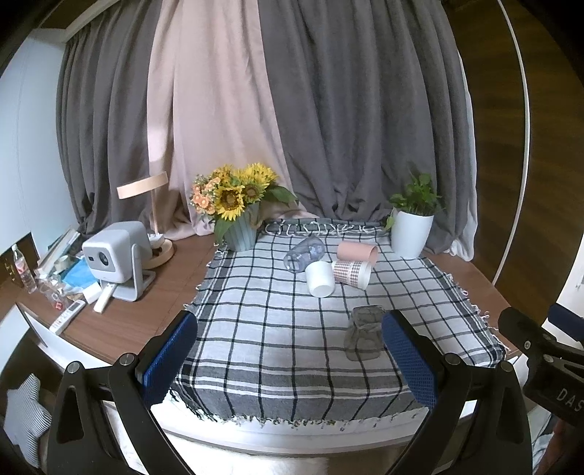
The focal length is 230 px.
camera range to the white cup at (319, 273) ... 50 centimeters
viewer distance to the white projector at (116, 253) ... 41 centimeters
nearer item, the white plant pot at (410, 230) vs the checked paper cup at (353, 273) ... the checked paper cup
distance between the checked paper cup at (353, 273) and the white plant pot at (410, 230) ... 25 centimeters
